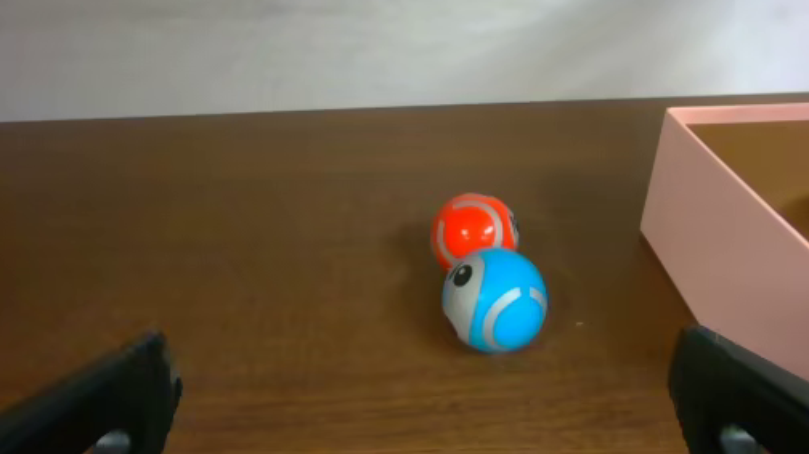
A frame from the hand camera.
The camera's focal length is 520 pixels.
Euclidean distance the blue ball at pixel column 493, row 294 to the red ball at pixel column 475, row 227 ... 2.4 in
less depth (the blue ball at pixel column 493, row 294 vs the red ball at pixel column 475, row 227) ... The blue ball
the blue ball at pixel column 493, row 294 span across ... 2.2 in
